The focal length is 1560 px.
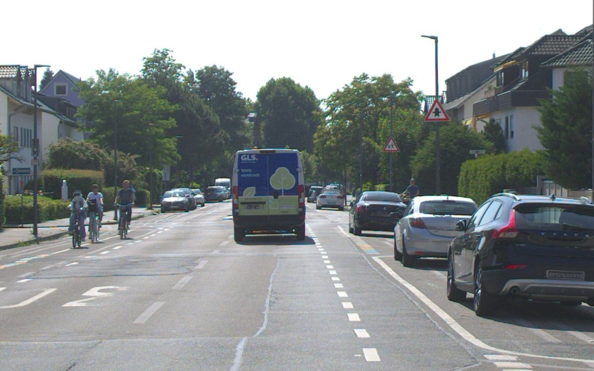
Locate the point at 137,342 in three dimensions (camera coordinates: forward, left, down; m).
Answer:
(15.20, 1.55, 1.52)

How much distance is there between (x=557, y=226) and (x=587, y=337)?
1730mm

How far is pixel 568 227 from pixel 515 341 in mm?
2582

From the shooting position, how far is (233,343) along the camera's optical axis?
49.5 ft

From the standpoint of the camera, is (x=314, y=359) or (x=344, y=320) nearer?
(x=314, y=359)

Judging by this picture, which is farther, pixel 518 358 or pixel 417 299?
pixel 417 299

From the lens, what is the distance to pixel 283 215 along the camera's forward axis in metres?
42.9

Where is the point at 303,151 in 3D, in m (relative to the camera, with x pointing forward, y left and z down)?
(43.05, -0.18, -0.93)

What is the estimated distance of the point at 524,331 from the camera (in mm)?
17539

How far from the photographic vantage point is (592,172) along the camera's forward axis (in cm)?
3908

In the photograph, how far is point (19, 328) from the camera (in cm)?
1712

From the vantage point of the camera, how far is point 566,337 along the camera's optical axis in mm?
16404

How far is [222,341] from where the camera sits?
15.2 m

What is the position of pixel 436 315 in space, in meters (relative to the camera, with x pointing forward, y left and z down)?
(18.50, -1.66, 1.54)

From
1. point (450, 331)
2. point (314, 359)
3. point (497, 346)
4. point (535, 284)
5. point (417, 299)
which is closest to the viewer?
point (314, 359)

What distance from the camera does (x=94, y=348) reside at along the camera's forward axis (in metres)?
14.7

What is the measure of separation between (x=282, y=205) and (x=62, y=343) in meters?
27.5

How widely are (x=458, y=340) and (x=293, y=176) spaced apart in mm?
27695

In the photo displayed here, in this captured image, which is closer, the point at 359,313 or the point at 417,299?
the point at 359,313

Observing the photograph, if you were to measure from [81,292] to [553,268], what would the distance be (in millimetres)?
8143

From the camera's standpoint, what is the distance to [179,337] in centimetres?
1591

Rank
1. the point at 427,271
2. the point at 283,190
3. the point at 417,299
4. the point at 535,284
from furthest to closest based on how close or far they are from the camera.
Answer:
the point at 283,190 → the point at 427,271 → the point at 417,299 → the point at 535,284

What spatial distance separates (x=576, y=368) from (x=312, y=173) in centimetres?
2973
